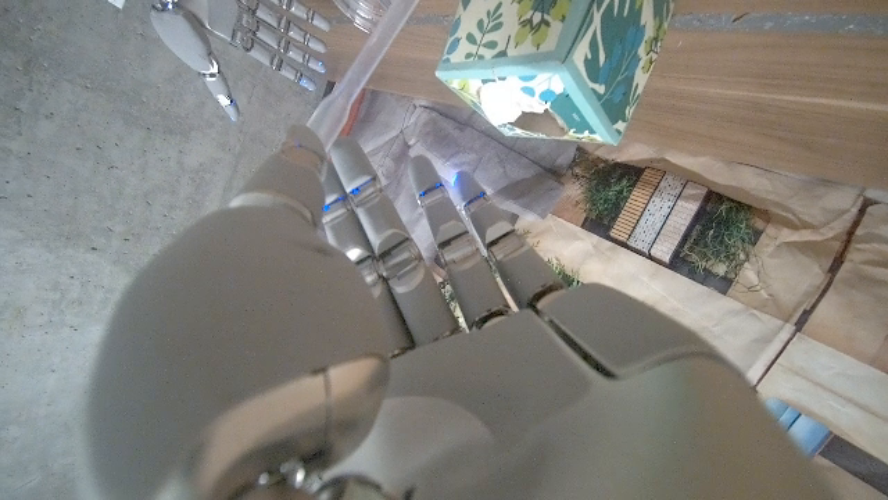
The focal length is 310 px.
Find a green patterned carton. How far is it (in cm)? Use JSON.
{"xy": [547, 57], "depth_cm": 17.8}
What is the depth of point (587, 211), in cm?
52.2
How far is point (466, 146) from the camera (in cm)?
67.9
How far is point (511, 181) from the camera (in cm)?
63.0
